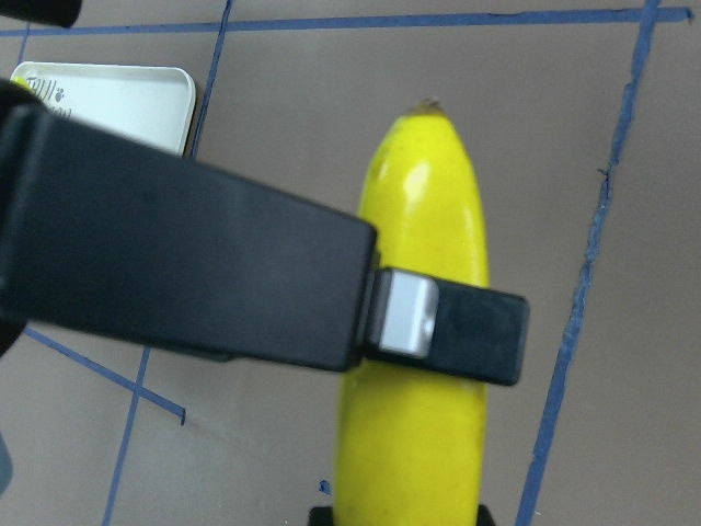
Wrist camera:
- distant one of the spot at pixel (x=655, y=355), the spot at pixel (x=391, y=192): The spot at pixel (x=655, y=355).
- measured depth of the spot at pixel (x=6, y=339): 13.0 cm.
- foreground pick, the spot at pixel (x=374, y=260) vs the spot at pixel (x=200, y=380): The spot at pixel (x=374, y=260).
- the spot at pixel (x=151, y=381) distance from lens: 53.3 cm.
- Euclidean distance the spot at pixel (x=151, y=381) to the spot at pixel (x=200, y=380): 7.1 cm.
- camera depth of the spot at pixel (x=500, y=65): 38.7 cm.
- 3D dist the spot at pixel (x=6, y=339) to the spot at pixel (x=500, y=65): 36.9 cm.
